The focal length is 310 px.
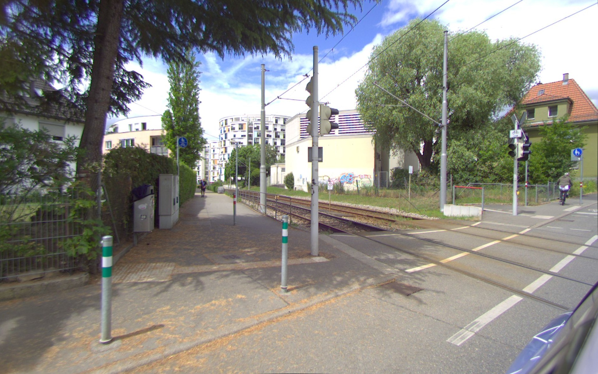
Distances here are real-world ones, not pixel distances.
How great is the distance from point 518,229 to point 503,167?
19170 mm

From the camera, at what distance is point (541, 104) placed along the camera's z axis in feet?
112

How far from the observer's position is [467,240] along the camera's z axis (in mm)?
7925

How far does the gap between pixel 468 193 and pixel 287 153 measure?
113 ft

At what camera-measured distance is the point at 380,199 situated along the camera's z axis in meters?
23.8

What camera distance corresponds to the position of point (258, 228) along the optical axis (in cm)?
875

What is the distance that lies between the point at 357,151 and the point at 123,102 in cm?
3316

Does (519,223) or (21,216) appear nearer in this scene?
(21,216)

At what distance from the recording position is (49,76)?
4526mm

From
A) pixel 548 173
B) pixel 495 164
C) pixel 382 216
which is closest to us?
pixel 382 216

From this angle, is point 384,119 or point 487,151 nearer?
point 487,151

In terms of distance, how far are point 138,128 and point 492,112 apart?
47.3 m

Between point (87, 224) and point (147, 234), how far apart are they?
308cm

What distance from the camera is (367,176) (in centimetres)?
3837

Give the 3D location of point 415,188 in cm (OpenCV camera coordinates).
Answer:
(876, 38, 2254)

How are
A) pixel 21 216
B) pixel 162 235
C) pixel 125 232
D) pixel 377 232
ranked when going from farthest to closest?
1. pixel 377 232
2. pixel 162 235
3. pixel 125 232
4. pixel 21 216

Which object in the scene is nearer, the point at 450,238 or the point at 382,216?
the point at 450,238

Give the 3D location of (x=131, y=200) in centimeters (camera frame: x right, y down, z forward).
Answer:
(-320, 31, 605)

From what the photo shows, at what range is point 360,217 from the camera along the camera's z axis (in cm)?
1488

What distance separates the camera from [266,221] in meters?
10.2

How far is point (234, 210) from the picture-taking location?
44.8ft

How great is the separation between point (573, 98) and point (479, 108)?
15.0 m

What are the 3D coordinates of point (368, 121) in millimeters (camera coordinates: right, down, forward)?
(7667, -6165, 32136)
